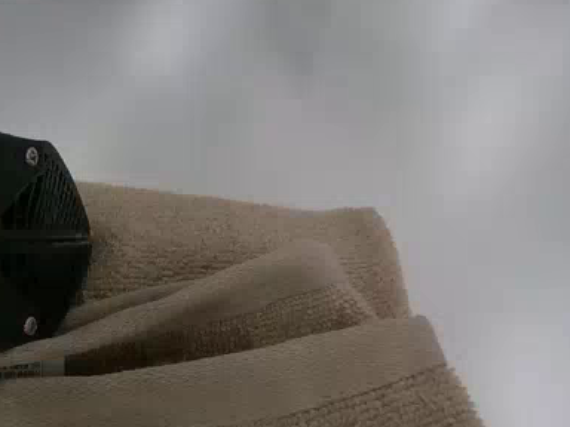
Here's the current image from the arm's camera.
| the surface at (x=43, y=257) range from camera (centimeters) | 15.0 |
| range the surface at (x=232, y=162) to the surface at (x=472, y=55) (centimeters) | 29.7 |
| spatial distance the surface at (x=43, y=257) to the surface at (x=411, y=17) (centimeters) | 44.6 |
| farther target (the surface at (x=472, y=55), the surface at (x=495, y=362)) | surface at (x=472, y=55) |
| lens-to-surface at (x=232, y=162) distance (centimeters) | 29.4 |
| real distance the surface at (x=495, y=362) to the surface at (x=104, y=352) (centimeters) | 16.4 |
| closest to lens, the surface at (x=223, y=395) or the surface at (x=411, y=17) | surface at (x=223, y=395) |
